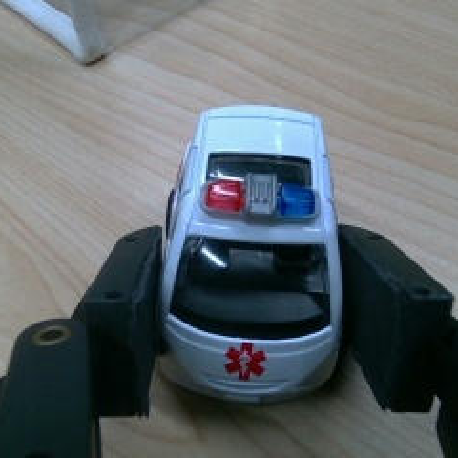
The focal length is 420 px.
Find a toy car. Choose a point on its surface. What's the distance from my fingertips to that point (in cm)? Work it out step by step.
Where the fingertips would meet: pixel (247, 252), depth ~ 11.2 cm
Toy car: pixel (250, 289), depth ~ 7.9 cm
Ahead = object depth - fingertip depth = 7.9 - 11.2 = -3.3 cm
Right of the fingertips ~ -0.2 cm
Down from the fingertips ~ 0.5 cm
Distance = sqrt(ahead**2 + right**2 + down**2) = sqrt((-3.3)**2 + (-0.2)**2 + 0.5**2) = 3.3 cm
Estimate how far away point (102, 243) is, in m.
0.12
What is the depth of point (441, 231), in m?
0.12
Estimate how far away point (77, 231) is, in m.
0.12
